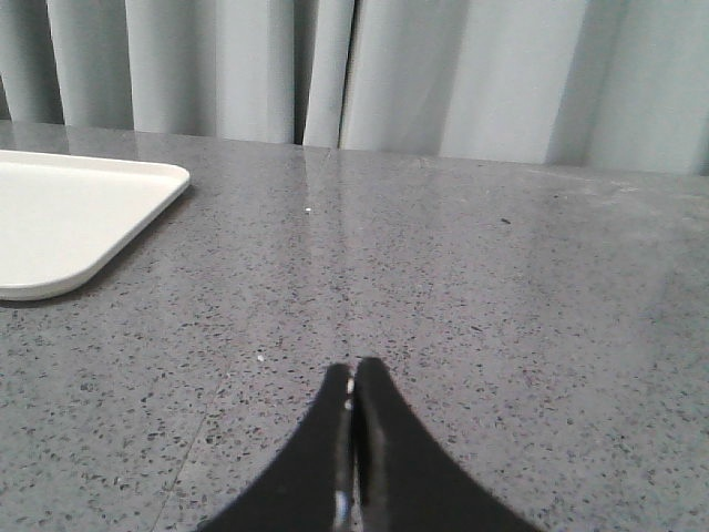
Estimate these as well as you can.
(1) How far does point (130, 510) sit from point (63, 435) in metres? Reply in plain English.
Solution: About 0.049 metres, straight-line.
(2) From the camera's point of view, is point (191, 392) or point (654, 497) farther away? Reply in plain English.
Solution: Looks like point (191, 392).
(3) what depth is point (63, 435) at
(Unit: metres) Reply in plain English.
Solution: It's about 0.211 metres away.
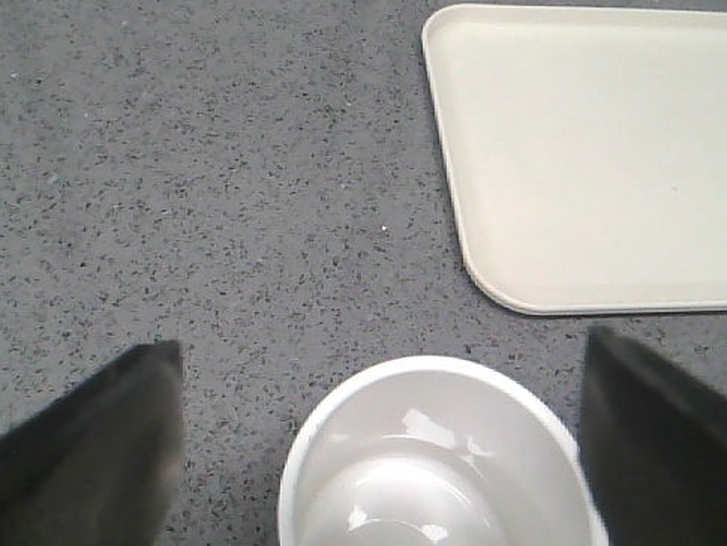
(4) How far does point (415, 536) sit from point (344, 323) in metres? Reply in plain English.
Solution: About 0.095 metres, straight-line.
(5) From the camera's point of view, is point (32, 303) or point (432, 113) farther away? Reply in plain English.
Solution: Looks like point (432, 113).
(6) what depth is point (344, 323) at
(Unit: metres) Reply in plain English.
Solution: It's about 0.342 metres away.
